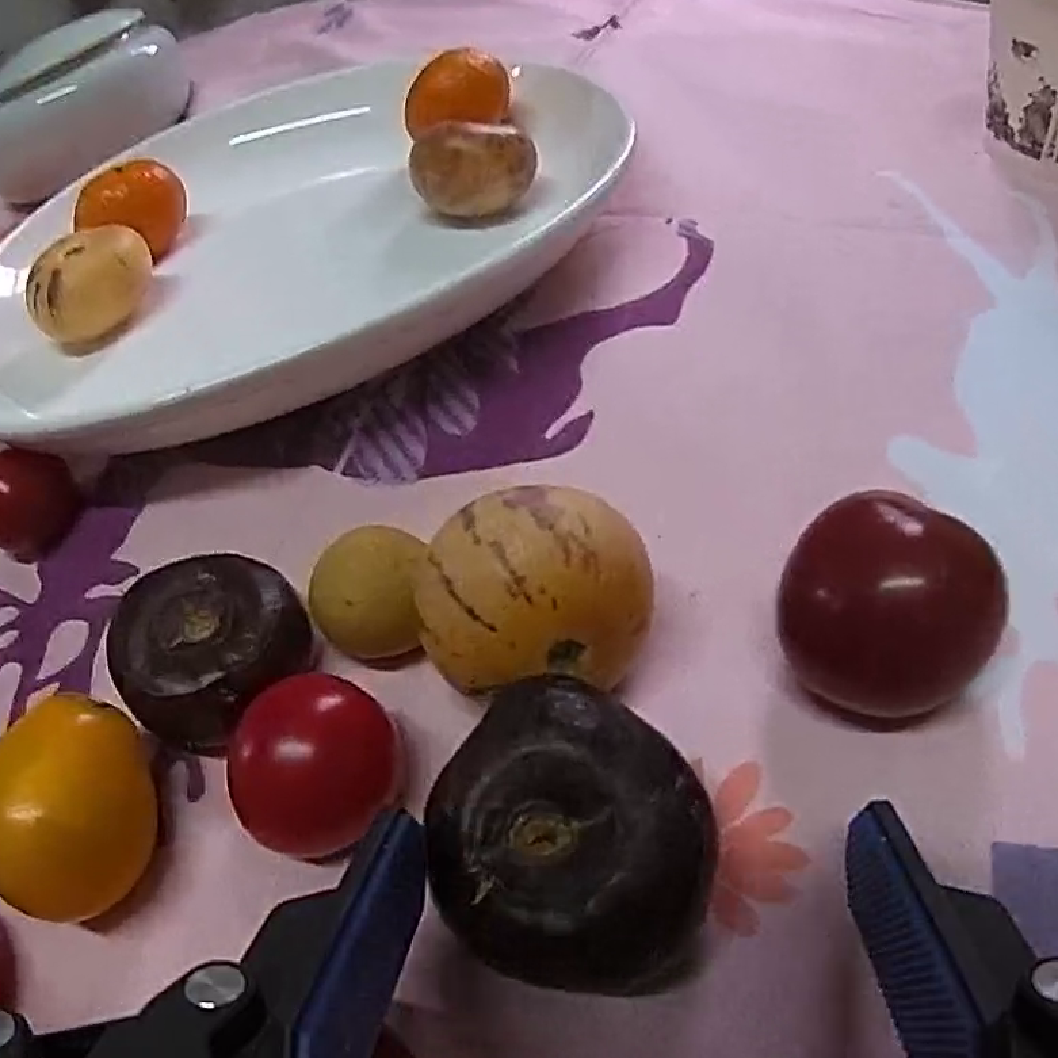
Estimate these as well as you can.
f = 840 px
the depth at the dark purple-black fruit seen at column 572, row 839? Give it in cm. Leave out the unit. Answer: 11.6
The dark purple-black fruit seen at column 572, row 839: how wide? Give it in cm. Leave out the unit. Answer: 4.5
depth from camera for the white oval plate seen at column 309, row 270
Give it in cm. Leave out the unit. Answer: 24.3
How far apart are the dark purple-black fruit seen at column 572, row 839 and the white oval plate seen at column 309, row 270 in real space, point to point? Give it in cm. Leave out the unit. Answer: 21.6
